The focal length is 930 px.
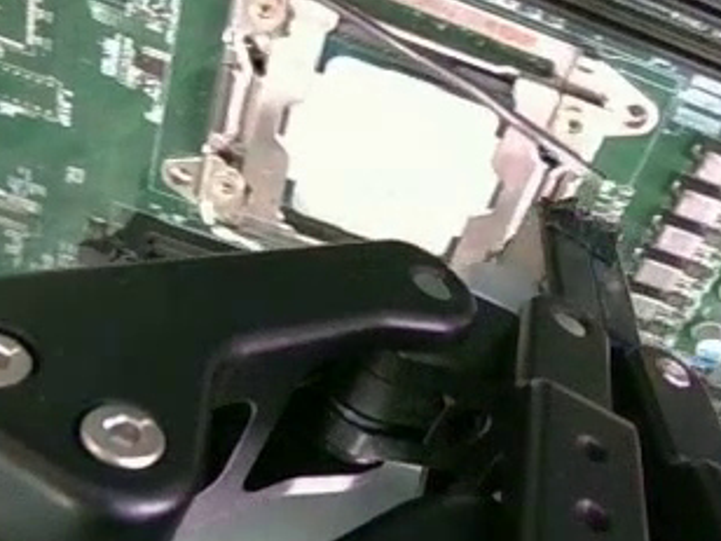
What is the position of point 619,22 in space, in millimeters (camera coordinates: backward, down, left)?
(-185, -50, -52)

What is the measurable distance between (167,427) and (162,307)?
0.016 metres

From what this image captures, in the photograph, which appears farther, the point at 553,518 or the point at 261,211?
the point at 261,211

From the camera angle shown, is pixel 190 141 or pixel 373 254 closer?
pixel 373 254

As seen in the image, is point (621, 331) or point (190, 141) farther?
point (190, 141)

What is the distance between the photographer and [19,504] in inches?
2.85

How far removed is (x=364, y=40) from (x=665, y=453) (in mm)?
122

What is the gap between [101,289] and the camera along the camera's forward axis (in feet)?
0.300

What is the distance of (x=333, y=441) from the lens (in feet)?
0.365

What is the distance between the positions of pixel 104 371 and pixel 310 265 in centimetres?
3.2

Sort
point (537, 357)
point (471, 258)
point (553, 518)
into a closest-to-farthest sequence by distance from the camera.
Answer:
point (553, 518) → point (537, 357) → point (471, 258)

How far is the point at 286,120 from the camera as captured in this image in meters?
0.213

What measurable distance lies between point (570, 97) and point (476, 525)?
0.130 metres

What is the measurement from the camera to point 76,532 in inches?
2.84

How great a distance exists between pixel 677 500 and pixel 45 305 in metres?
0.067

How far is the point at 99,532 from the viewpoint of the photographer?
0.237 feet

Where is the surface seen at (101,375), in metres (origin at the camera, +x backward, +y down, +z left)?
(-0.082, 0.009, 0.022)

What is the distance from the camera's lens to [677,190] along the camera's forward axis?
0.206 m

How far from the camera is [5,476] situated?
2.83 inches

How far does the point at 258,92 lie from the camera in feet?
0.690

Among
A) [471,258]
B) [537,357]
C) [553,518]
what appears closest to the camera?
[553,518]

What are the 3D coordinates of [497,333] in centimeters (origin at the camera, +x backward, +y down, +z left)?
(-12.1, 0.8, -1.8)
